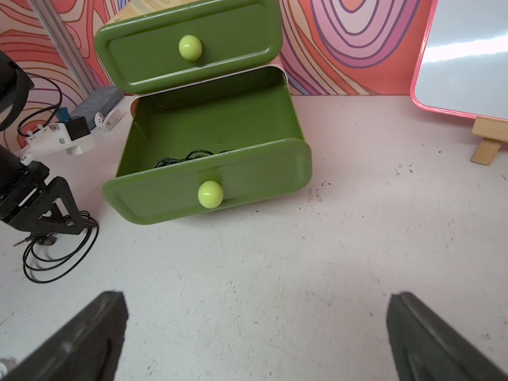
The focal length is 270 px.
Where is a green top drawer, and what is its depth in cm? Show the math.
Pixel: (232, 21)
Opposite edges: (104, 65), (280, 19)
Apparent span = sqrt((280 - 104)^2 + (65 - 19)^2) = 182 px
True span ≈ 20.3 cm
Depth = focal length * true span / apparent span = 270 * 20.3 / 182 = 30.1 cm
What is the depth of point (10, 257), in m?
0.390
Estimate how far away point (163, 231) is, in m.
0.368
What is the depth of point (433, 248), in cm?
27.9
